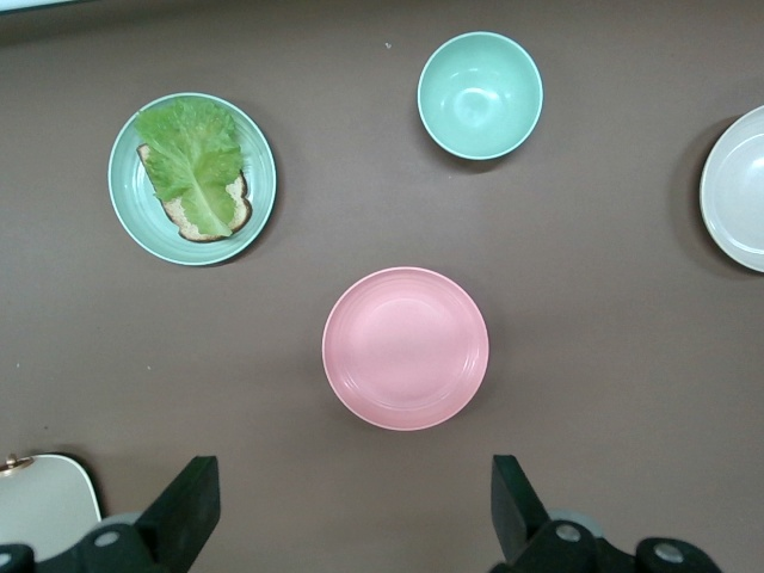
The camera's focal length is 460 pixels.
### Is the breadth of the pink plate smaller than 20 inches?
Yes.

### How far away from the viewer does the bowl at x=481, y=90 sit, in inches?
I'd say 21.3 inches.

### Based on this photo, what's the distance between the pink plate at x=404, y=333 and the bowl at x=481, y=90, in inches?
Roughly 12.0 inches.

